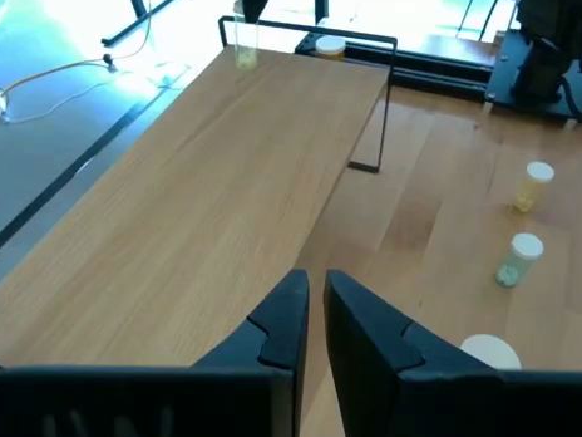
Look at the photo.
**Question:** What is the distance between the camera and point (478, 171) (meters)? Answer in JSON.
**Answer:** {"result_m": 0.529}

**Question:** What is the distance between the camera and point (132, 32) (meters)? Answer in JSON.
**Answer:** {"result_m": 2.466}

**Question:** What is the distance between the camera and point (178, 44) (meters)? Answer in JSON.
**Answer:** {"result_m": 2.362}

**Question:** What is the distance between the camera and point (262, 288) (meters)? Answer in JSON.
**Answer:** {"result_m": 0.274}

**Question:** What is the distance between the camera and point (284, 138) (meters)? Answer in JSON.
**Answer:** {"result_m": 0.371}

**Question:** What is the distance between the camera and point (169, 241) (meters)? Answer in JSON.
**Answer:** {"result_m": 0.303}

